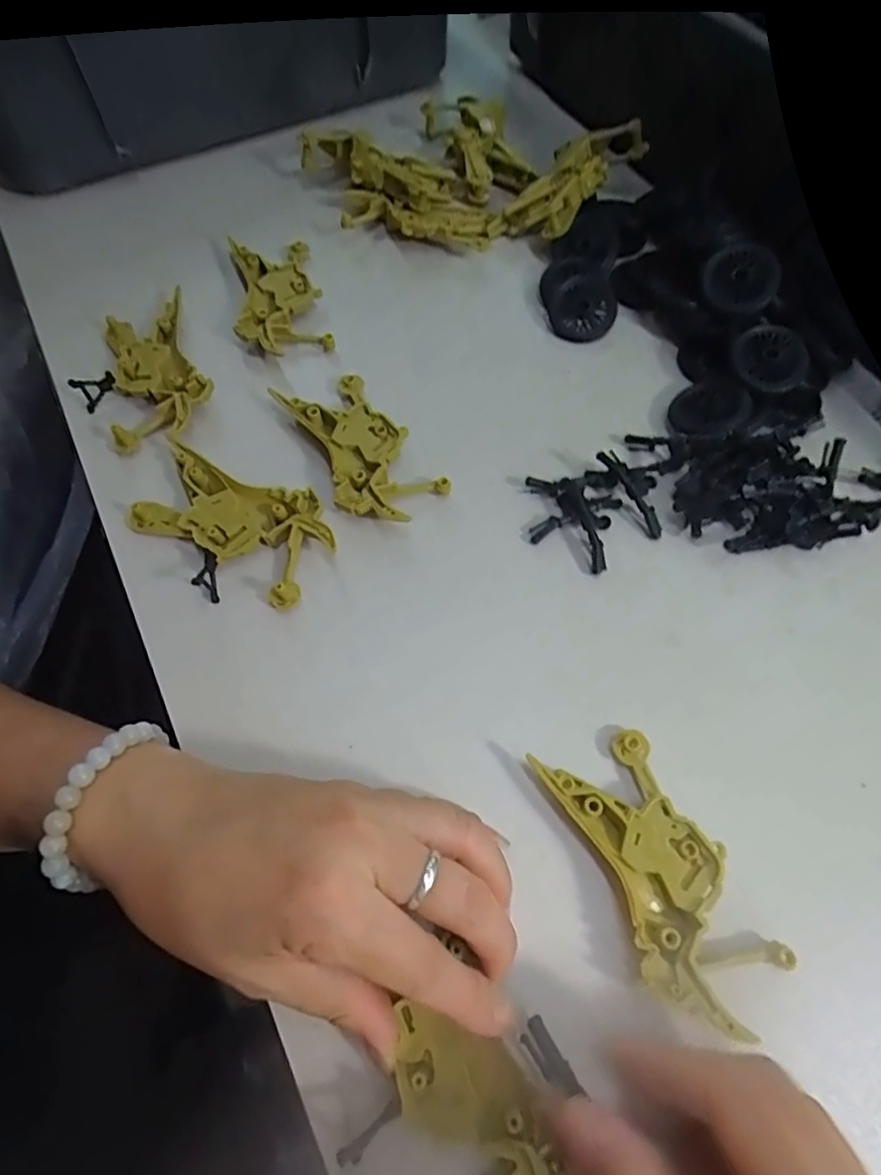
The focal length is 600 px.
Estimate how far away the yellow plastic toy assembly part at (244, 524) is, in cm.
28.2
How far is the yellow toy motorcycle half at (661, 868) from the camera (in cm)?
21.9
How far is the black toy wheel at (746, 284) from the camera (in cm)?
32.1
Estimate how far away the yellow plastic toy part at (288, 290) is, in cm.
34.7
